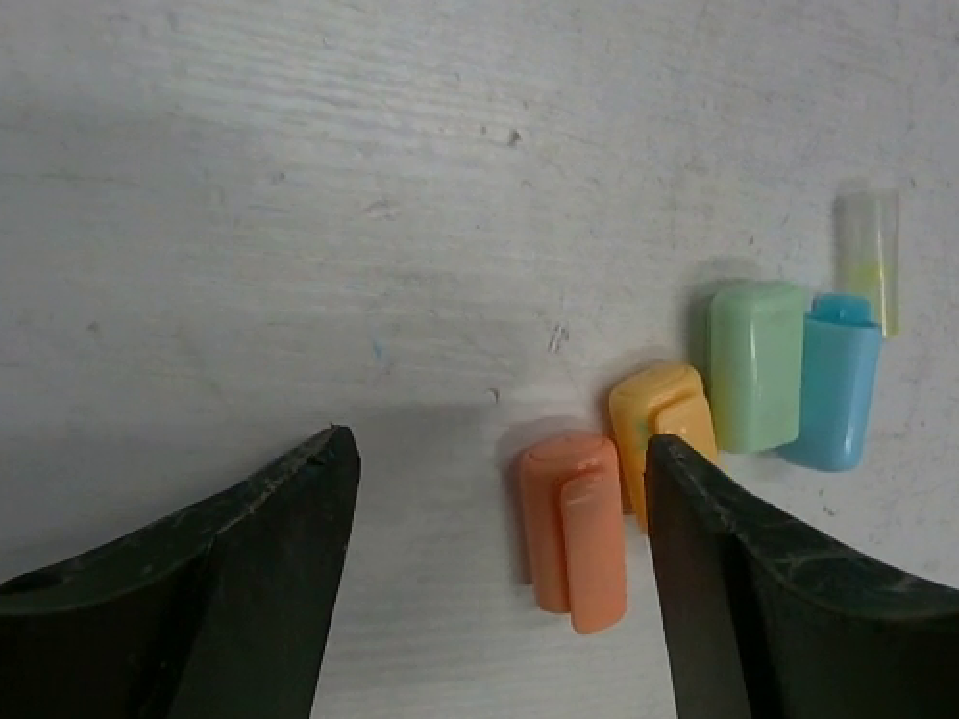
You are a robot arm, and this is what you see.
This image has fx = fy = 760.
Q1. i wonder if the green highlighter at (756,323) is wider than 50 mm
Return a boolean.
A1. False

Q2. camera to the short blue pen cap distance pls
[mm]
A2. 186 mm.

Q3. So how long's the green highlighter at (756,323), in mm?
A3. I'd guess 41 mm.

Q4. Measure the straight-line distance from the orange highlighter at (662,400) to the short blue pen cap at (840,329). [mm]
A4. They're about 51 mm apart.

